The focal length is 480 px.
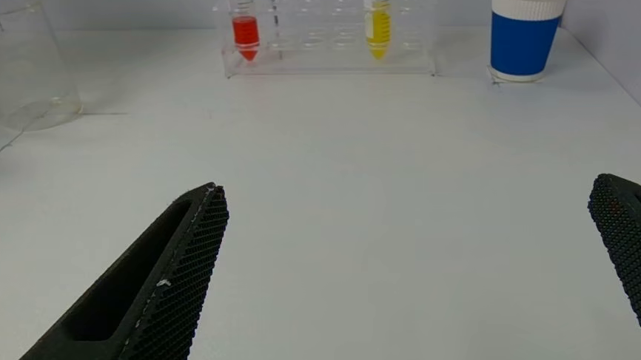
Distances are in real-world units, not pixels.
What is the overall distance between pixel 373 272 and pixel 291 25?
497mm

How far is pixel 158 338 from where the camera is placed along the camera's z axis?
0.283 feet

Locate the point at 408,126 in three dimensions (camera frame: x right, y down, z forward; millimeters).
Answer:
(83, -49, 444)

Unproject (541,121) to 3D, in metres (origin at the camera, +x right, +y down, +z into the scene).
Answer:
(0.208, -0.055, 0.438)

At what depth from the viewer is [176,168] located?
413 mm

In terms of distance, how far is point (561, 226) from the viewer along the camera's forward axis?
31.4 centimetres

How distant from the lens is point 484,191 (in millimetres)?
355

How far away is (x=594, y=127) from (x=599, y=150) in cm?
4.1

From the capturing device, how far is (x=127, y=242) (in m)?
0.34

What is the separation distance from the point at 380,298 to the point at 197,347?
10.4 cm

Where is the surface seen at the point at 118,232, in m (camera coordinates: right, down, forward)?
(-0.139, 0.037, 0.349)

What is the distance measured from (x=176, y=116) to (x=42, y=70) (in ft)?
0.39

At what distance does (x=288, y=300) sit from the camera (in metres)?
0.28

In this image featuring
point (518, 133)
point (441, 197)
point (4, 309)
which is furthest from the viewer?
point (518, 133)

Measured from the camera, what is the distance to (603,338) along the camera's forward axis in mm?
237

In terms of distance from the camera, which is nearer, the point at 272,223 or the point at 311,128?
the point at 272,223

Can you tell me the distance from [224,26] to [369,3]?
166mm

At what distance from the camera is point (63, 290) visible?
305mm

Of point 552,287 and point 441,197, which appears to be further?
point 441,197

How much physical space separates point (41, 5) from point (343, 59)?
0.29 meters

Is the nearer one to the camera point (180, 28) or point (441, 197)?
point (441, 197)

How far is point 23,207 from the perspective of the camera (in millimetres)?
383

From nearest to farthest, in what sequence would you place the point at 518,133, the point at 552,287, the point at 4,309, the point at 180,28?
1. the point at 552,287
2. the point at 4,309
3. the point at 518,133
4. the point at 180,28
